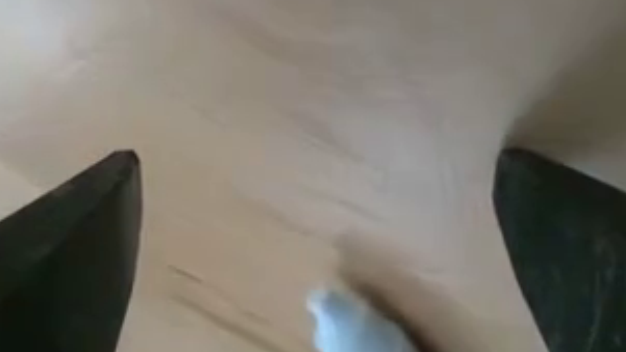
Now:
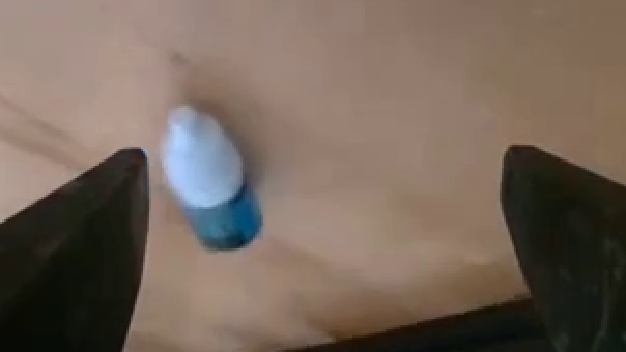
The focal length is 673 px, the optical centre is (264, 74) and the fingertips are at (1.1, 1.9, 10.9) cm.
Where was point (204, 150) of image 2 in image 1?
[348, 329]
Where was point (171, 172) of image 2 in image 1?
out of view
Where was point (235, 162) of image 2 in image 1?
[399, 350]
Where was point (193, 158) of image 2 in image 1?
[338, 339]
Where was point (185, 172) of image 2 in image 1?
out of view
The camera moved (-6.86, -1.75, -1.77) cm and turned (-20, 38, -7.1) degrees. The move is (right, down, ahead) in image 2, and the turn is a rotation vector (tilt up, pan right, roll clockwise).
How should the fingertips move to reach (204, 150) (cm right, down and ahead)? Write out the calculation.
In image 1: (348, 329)
Lens distortion: small
With the camera's turn undone = (348, 329) rotated by (20, -38, 7.1) degrees = (-153, 73)
Shift in x = -153 - 204 = -357 px
Pixels from centre = -153 - 264 = -417 px
Depth = (focal length × move right - pixels from centre × move ahead) / shift = (673 × (-6.86) - (-417) × (-1.77)) / (-357) = (-4616.78 - 738.09) / (-357) = -5354.87 / (-357) = 15.0 cm
Right of the camera = (x - centre x) × depth / focal length = (204 - 264) × 15.0 / 673 = -1.3 cm
Down from the camera = (y - centre y) × depth / focal length = (150 - 74) × 15.0 / 673 = 1.7 cm
From the fingertips = (right, down, depth) - fingertips = (-1.3, 1.7, 15.0) - (1.1, 1.9, 10.9) = (-2.4, -0.2, 4.1) cm
Between the fingers? no
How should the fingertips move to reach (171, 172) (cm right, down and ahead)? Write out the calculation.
In image 1: out of view, so can't triangulate
Depth by eye ≈ 16.2 cm
Right of the camera = (x - centre x) × depth / focal length = (171 - 264) × 16.2 / 673 = -2.2 cm
Down from the camera = (y - centre y) × depth / focal length = (172 - 74) × 16.2 / 673 = 2.4 cm
From the fingertips = (right, down, depth) - fingertips = (-2.2, 2.4, 16.2) - (1.1, 1.9, 10.9) = (-3.3, 0.5, 5.3) cm
Between the fingers? no
